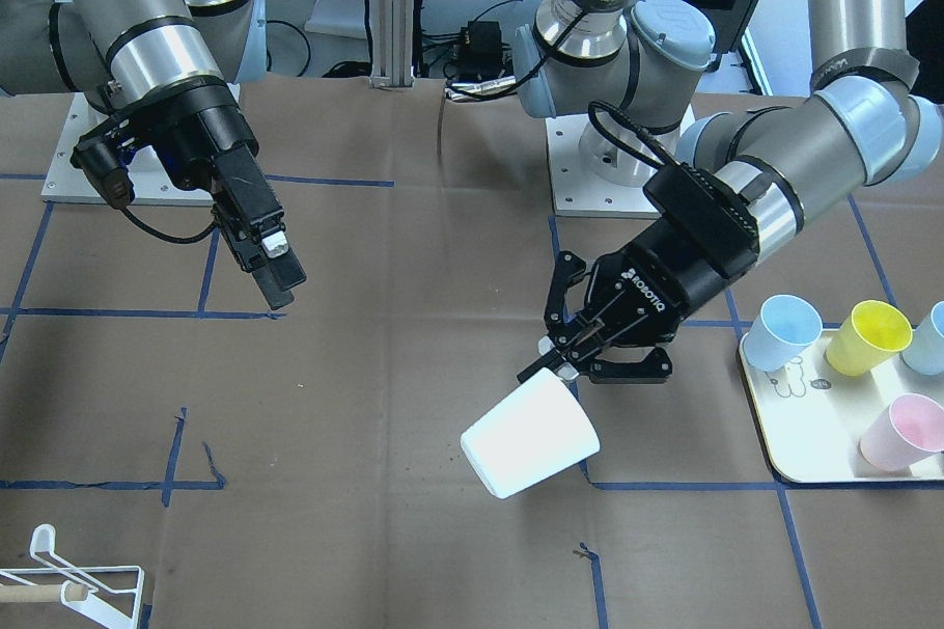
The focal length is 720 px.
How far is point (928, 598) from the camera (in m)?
0.820
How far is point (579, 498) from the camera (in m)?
0.858
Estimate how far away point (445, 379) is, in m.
0.927
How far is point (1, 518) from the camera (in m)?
0.809
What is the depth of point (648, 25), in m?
0.918
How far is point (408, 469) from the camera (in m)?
0.863
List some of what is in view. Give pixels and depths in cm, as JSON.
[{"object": "aluminium frame post", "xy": [393, 21], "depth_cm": 109.4}, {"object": "yellow cup", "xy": [871, 333], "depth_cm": 94.1}, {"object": "pink cup", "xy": [913, 428], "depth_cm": 88.1}]
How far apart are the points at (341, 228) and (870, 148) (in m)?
0.694
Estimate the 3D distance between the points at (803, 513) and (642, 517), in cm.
19.8
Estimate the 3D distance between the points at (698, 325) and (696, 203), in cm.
55.5
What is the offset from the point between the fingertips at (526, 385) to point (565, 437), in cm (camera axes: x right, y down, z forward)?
2.5, 3.7, -2.9
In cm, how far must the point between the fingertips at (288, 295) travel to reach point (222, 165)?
11.7
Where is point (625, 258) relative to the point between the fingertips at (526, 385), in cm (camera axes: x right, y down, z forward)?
7.4, -9.6, -0.7
